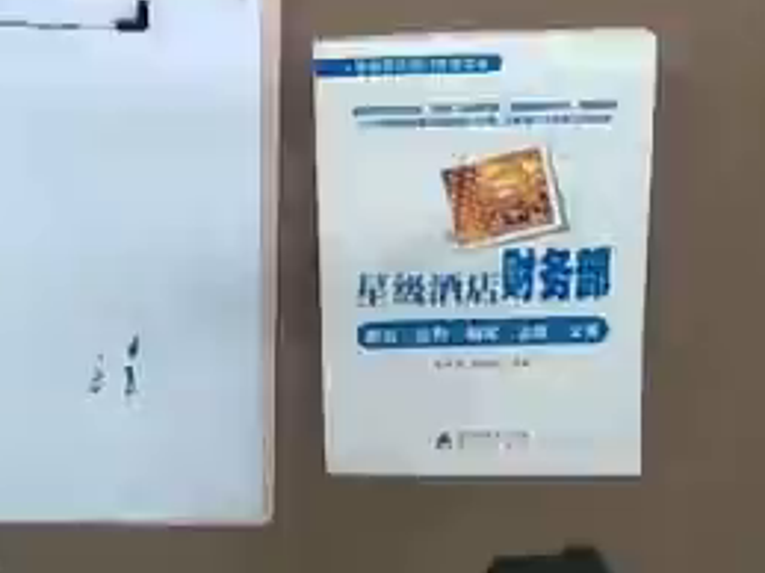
Looking at the book located at (482, 158), how wide is it?
Answer: 169 mm
